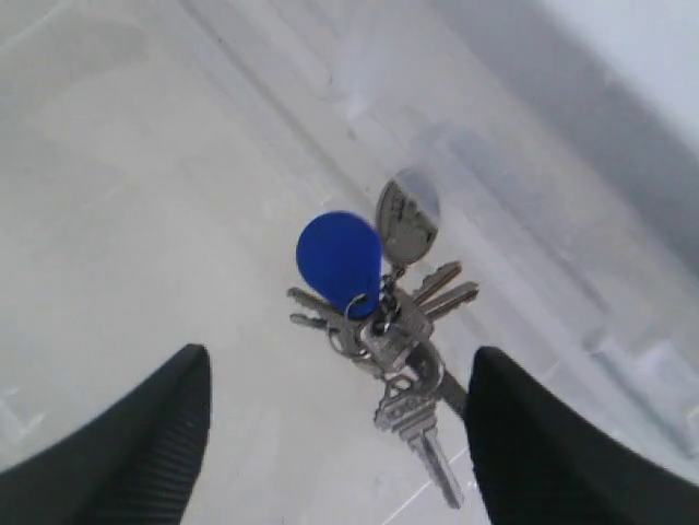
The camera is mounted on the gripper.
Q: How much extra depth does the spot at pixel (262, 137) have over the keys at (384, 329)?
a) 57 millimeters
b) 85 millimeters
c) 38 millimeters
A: b
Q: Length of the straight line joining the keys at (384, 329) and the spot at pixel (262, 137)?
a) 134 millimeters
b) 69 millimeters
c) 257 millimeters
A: a
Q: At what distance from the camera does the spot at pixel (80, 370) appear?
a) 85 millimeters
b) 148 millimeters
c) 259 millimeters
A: c
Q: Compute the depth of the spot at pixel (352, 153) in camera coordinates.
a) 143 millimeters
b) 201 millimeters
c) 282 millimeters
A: c
